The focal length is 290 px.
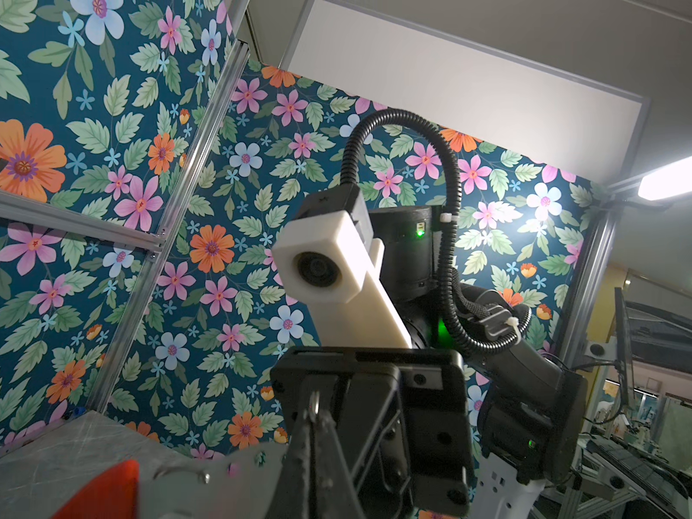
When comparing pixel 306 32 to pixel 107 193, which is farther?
pixel 306 32

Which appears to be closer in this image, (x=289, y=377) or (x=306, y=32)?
(x=289, y=377)

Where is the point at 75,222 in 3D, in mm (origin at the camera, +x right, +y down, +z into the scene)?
(-447, -57, 435)

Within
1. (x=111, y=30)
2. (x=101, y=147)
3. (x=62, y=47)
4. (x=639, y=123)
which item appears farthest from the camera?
(x=639, y=123)

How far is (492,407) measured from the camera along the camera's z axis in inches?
16.29

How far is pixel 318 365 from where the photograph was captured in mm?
155

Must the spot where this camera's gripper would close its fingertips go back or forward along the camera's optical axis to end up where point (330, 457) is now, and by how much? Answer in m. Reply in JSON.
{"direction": "back", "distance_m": 0.021}

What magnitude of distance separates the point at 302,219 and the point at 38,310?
61.4cm

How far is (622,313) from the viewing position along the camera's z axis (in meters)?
0.631

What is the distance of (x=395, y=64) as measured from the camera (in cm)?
83.4

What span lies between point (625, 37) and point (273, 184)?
5.731 feet

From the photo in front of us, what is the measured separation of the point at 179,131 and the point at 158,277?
344 millimetres

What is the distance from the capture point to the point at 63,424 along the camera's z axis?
0.554 metres

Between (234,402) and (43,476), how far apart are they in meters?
0.351

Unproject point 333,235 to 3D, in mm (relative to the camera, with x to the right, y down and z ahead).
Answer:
(-6, -9, 117)

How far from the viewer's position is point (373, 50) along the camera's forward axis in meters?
0.838

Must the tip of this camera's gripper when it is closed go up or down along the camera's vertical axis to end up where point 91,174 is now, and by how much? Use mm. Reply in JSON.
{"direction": "up", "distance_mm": 190}

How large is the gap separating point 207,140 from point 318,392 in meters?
0.778

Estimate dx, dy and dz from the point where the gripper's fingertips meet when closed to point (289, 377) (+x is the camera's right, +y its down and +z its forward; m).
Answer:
(-0.021, 0.009, 0.065)

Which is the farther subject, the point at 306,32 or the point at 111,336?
the point at 306,32

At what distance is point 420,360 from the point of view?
0.152 meters

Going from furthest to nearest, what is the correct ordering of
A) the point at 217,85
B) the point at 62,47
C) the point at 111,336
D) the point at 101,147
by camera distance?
the point at 217,85 → the point at 111,336 → the point at 101,147 → the point at 62,47

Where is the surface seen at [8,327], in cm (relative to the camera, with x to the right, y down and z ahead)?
(-53.9, 10.2, 40.7)

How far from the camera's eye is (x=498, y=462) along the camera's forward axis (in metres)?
0.411

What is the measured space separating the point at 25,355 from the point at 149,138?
43.6 cm

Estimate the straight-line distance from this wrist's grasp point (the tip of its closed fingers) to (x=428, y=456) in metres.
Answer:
0.088

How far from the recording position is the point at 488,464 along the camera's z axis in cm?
42.1
